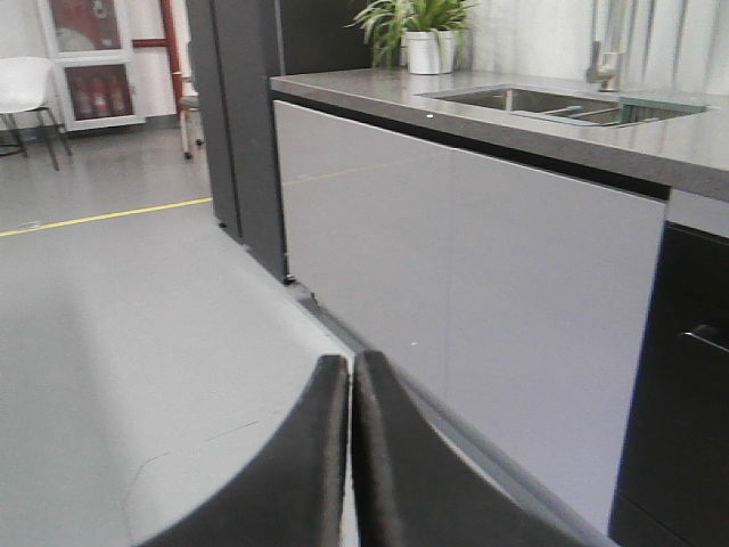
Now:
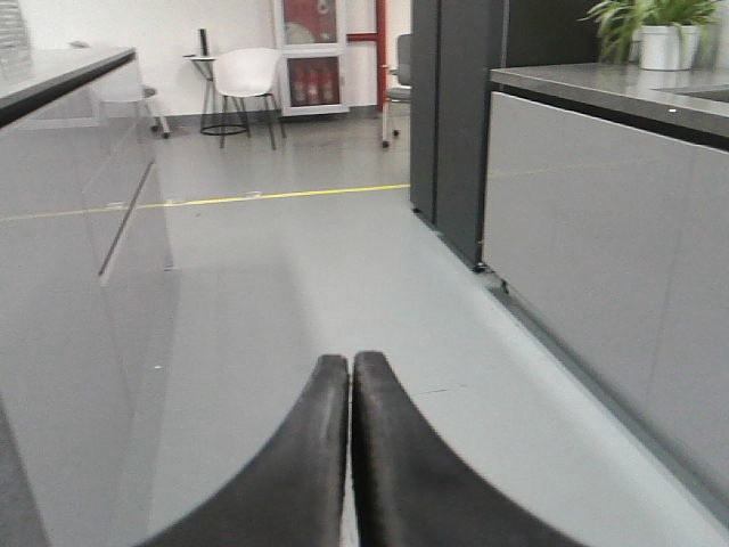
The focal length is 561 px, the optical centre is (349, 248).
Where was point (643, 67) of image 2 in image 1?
[411, 72]
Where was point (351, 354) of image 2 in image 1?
[150, 400]
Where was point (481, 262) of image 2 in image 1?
[289, 274]
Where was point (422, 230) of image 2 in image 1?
[229, 246]
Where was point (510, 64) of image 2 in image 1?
[290, 71]
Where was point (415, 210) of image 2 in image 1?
[221, 225]
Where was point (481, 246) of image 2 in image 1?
[287, 258]
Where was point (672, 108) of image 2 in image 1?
[429, 114]
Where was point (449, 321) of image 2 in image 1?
[260, 342]
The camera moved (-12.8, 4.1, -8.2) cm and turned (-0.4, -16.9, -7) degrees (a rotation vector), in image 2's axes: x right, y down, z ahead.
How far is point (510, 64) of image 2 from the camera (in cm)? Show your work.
Same point in image 1: (290, 71)
Lens distortion: small
Without the rotation = (290, 71) rotated by (0.4, 16.9, 7) degrees = (480, 68)
Disparity in x = 480 - 510 = -30 px
Pixels from centre = 480 - 349 = 131 px
Depth = (focal length × move right - pixels from centre × move ahead) / disparity = (561 × (-12.8) - 131 × (-8.2)) / (-30) = (-7180.8 - (-1074.2)) / (-30) = -6106.6 / (-30) = 203.6 cm
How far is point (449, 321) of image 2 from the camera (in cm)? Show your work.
Same point in image 1: (260, 342)
Lens distortion: small
Without the rotation = (260, 342) rotated by (0.4, 16.9, 7) degrees = (416, 336)
Disparity in x = 416 - 449 = -33 px
Pixels from centre = 416 - 349 = 67 px
Depth = (focal length × move right - pixels from centre × move ahead) / disparity = (561 × (-12.8) - 67 × (-8.2)) / (-33) = (-7180.8 - (-549.4)) / (-33) = -6631.4 / (-33) = 201.0 cm
